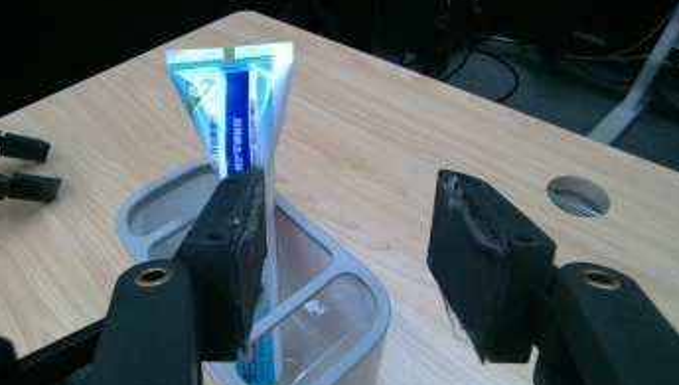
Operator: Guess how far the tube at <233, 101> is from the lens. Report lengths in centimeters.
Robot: It's about 18.5 cm away.
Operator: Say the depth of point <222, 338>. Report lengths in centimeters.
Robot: I'd say 7.8 cm.
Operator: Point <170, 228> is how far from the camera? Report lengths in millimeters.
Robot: 215 mm or so.
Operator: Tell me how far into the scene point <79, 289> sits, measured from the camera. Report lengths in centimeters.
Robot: I'd say 31.9 cm.
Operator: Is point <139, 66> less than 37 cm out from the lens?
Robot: no
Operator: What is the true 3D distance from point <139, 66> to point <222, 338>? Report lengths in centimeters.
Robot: Looks like 57.5 cm.
